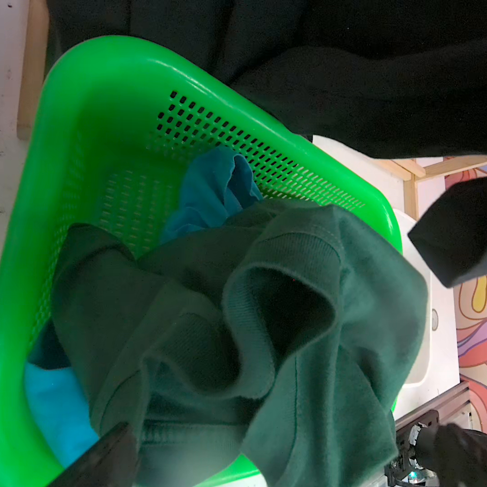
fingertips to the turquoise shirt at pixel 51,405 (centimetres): 13
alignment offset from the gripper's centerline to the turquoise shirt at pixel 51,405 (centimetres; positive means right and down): [-12, 4]
